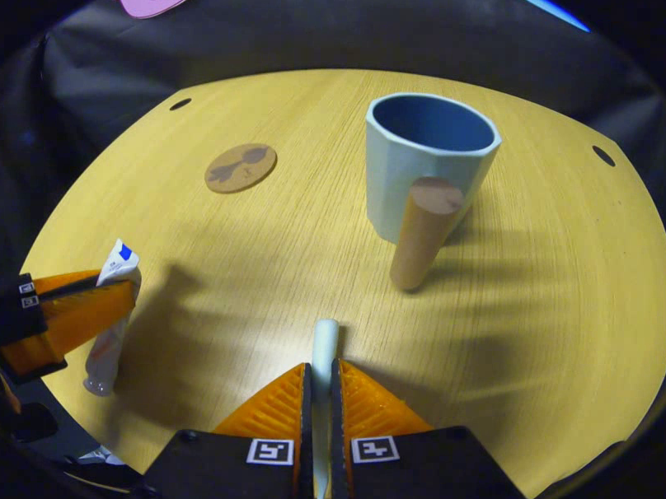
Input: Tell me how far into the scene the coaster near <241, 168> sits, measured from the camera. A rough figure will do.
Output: 259 millimetres
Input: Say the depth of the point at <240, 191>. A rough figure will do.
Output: 244 millimetres
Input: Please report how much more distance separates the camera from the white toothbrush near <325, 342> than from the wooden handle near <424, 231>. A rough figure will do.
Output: 38 millimetres
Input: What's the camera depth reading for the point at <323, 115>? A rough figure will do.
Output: 310 millimetres
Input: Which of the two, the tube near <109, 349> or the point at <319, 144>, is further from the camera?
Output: the point at <319, 144>
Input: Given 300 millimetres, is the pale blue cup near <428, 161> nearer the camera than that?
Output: yep
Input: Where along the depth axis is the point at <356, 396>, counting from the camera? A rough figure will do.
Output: 102 millimetres
